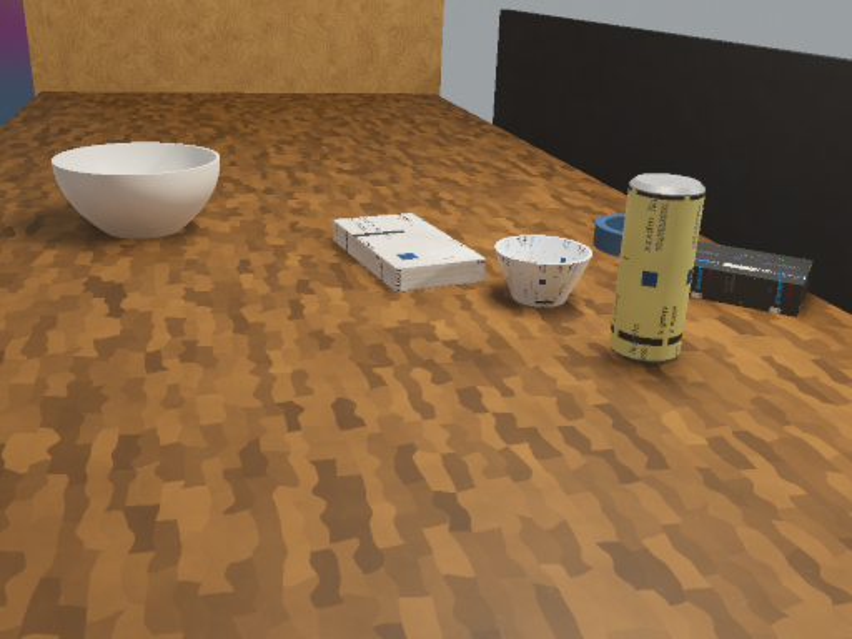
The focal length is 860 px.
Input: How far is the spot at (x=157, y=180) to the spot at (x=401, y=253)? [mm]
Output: 250 millimeters
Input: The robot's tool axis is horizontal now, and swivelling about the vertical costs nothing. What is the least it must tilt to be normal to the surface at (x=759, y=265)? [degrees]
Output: 90°
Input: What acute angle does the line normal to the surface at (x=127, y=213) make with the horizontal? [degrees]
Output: 32°
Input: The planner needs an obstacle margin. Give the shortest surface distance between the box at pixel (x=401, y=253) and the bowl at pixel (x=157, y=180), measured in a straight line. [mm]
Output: 130 millimeters
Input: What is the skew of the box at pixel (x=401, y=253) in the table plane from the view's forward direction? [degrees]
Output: 26°
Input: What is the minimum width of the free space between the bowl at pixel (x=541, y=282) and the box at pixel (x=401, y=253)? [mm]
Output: 24 millimeters
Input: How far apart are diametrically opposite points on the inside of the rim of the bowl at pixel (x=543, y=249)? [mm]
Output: 80 millimeters
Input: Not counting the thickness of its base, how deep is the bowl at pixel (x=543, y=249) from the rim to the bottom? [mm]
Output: 43 millimeters
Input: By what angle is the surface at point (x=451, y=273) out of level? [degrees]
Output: 90°
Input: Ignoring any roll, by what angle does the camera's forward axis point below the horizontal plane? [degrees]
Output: 22°
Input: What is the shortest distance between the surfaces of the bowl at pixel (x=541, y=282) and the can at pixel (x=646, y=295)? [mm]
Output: 63 millimeters
